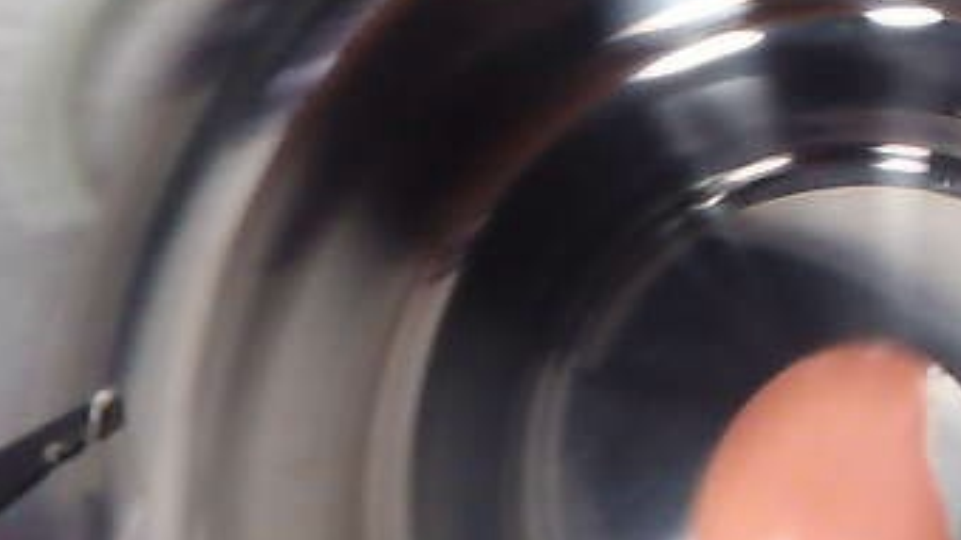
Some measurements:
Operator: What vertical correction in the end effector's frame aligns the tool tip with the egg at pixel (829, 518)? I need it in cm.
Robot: down: 5.0cm
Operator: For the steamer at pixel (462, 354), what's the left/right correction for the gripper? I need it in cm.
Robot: left: 1.5cm
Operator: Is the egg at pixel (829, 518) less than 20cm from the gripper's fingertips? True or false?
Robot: true
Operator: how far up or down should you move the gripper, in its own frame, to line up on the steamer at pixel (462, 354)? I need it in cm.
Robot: down: 4.9cm
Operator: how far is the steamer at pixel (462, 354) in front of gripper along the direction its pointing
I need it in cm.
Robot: 10.5cm
